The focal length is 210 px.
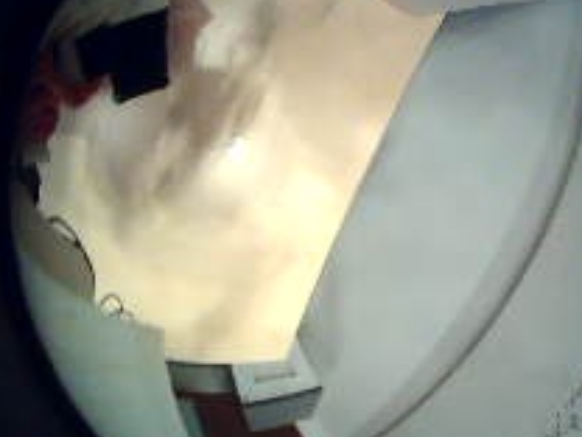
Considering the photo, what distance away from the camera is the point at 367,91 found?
189 mm

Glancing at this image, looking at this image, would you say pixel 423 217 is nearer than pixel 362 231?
Yes

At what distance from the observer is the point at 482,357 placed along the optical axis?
0.357 metres

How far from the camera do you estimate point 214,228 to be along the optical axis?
0.738 feet

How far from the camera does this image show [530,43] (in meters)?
0.200

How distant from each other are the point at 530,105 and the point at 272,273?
72.2 centimetres

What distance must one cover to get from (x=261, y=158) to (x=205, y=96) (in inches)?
2.93

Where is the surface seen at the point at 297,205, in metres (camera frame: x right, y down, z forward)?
(0.007, -0.013, 0.236)

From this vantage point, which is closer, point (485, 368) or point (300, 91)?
point (300, 91)

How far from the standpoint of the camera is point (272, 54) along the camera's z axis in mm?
161

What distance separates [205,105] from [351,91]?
13.9cm

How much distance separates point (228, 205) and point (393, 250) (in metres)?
0.634

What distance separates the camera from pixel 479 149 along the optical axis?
0.400m

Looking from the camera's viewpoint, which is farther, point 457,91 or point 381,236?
point 381,236

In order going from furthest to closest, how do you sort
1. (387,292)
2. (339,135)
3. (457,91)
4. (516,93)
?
(387,292) → (457,91) → (516,93) → (339,135)

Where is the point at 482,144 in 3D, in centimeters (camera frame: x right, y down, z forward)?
(51.9, -20.7, 39.1)

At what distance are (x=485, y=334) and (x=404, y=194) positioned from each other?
52.4cm

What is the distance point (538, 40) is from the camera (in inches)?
6.71

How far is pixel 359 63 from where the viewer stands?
0.173 metres

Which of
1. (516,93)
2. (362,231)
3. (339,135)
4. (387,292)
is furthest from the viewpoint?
(362,231)

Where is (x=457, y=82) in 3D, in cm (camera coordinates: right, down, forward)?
(51.9, -46.9, 45.6)

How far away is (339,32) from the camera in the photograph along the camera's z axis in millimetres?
156

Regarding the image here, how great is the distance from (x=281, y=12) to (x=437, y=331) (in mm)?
785
